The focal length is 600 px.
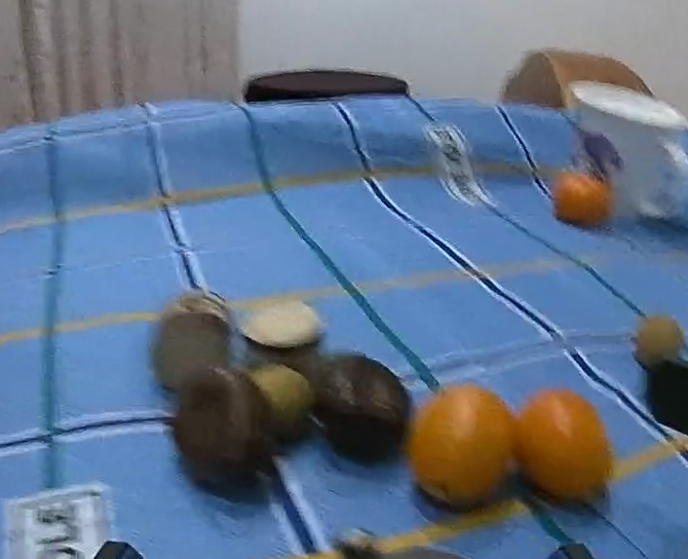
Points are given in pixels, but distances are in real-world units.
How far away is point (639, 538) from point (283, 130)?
38.3cm

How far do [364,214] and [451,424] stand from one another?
25.4 centimetres

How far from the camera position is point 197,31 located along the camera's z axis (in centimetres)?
222.1

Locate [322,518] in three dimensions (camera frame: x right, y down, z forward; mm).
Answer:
(-7, 75, 179)

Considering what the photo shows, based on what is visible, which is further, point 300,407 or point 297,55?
point 297,55

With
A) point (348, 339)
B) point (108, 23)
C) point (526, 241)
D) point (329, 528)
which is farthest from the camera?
point (108, 23)

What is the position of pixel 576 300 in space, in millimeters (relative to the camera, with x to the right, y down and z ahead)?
(130, 8, 320)

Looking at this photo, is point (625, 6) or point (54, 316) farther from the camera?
point (625, 6)

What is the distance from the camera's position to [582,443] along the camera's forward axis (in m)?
0.18

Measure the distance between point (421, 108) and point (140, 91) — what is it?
1734 millimetres

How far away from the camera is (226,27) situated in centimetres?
243.1

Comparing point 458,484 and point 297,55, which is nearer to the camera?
point 458,484

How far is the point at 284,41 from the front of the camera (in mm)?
2576

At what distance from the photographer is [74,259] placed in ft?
1.14

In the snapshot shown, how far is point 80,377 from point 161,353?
0.142ft

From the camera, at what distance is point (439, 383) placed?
0.812ft

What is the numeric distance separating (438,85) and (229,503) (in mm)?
2613

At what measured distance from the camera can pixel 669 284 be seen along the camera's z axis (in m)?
0.36

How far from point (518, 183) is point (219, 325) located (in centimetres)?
34.9

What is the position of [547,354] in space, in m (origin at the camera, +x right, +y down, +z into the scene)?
(0.095, 0.033, 0.268)

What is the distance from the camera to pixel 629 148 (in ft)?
1.41

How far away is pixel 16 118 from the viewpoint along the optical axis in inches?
50.76

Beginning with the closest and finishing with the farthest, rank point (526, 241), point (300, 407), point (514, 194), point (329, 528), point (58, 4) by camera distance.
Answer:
point (329, 528) < point (300, 407) < point (526, 241) < point (514, 194) < point (58, 4)
